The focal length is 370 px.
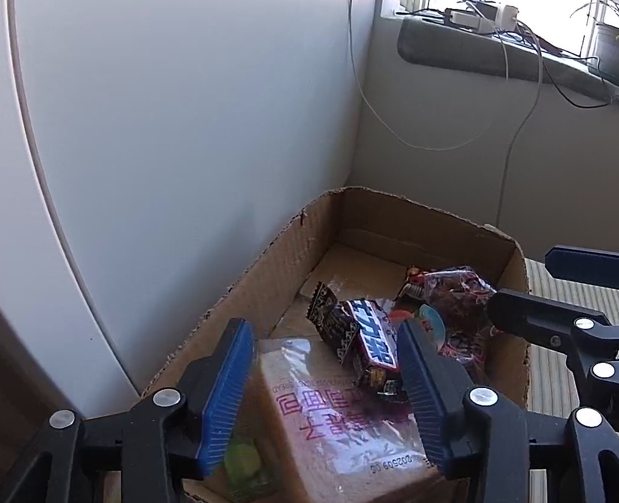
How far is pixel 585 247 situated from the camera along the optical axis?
62.6 centimetres

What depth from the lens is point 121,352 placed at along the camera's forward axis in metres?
0.18

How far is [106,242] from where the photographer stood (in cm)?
15.1

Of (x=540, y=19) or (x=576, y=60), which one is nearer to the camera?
(x=576, y=60)

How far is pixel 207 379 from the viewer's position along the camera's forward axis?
93 millimetres

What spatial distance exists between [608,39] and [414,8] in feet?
2.61

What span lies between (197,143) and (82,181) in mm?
88

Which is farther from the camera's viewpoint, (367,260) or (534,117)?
(534,117)

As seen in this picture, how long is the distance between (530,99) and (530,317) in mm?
578

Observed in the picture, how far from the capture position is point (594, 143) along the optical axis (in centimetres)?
51.4

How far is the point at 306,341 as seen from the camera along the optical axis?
0.711ft

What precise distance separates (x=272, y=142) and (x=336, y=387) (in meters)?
0.21

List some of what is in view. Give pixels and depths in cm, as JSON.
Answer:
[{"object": "open cardboard box", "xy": [266, 265], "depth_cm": 24.1}, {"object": "windowsill", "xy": [515, 52], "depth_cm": 49.3}, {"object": "blue-white label", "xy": [368, 343], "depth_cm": 19.3}, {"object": "small black patterned packet", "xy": [332, 319], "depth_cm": 21.3}]

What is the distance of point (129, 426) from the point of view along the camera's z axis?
0.07 meters

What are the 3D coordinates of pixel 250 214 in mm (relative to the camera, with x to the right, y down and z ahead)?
(-51, -32, 310)

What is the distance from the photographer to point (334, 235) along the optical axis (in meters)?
0.33

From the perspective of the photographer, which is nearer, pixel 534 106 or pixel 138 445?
pixel 138 445

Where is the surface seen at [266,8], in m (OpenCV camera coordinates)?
(-0.033, -0.173, 0.220)
